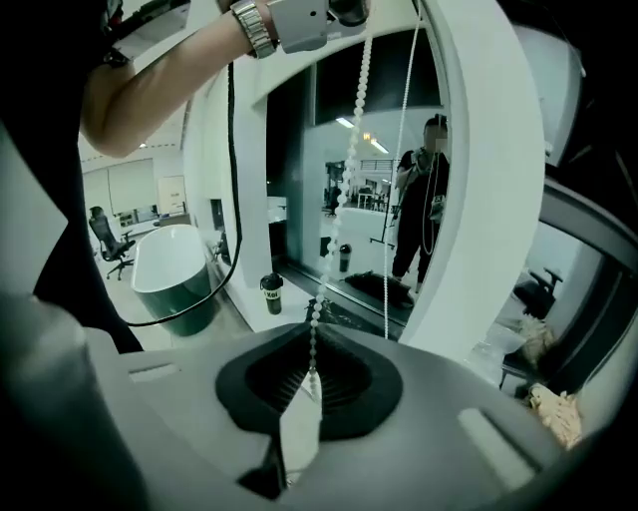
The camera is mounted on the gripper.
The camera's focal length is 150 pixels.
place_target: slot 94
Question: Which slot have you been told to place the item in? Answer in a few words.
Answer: Slot 94

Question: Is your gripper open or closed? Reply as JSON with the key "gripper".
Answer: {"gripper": "closed"}

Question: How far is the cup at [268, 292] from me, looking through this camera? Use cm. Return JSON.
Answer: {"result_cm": 57.9}

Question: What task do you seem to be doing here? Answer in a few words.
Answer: Pulling a beaded cord

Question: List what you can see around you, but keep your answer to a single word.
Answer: Bathtub

